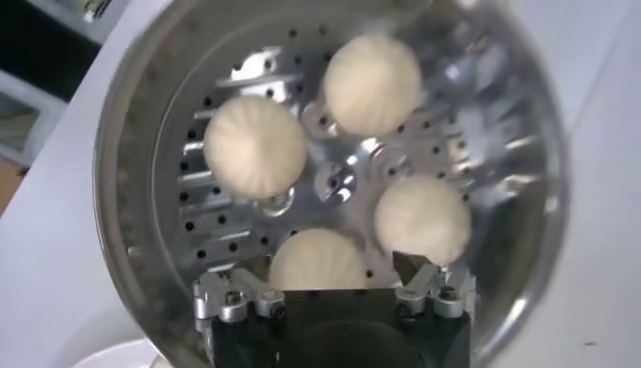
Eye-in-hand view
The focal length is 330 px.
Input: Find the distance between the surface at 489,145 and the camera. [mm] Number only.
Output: 270
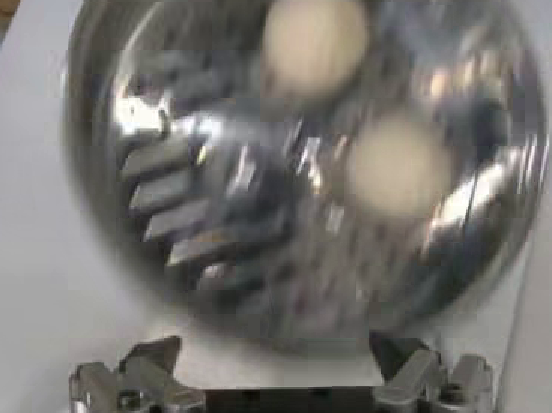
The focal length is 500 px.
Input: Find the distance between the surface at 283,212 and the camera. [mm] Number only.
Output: 353
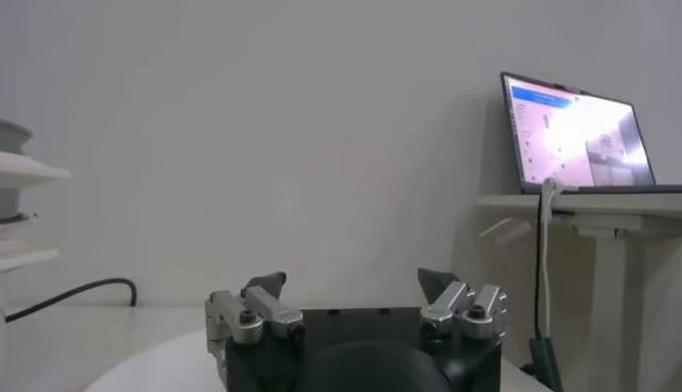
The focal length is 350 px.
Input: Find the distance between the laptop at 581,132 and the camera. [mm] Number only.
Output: 692
